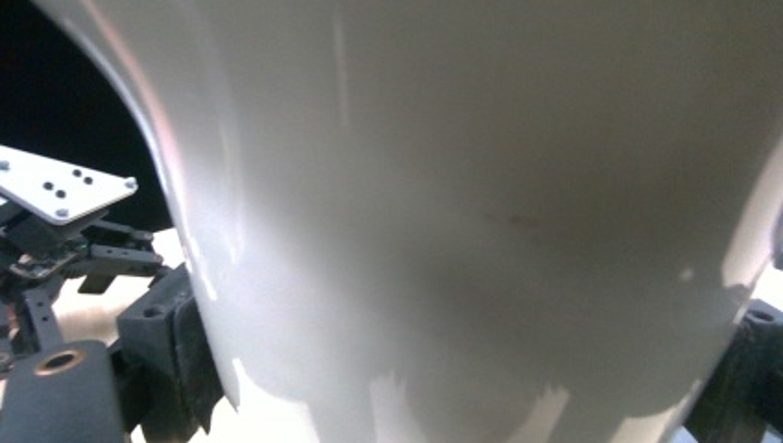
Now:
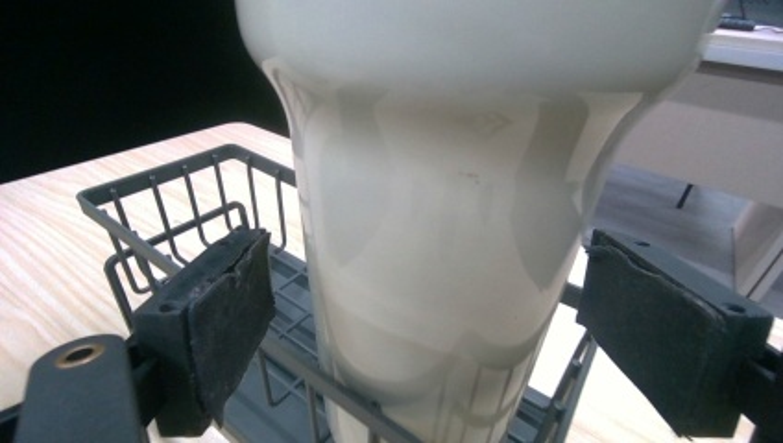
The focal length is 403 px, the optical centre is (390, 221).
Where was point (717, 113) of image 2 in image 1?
out of view
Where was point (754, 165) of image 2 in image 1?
out of view
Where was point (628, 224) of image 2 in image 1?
out of view
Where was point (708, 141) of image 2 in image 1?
out of view
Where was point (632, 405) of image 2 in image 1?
out of view
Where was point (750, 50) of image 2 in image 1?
out of view
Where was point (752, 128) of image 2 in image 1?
out of view
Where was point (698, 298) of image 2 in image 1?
out of view
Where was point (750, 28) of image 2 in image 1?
out of view
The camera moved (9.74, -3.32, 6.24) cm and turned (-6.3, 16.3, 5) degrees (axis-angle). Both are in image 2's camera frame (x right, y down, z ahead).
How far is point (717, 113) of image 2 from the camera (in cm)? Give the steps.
In image 1: out of view, so can't triangulate
Depth by eye ≈ 122.9 cm
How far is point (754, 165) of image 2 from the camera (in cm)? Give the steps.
In image 1: out of view, so can't triangulate
Depth by eye ≈ 122.6 cm
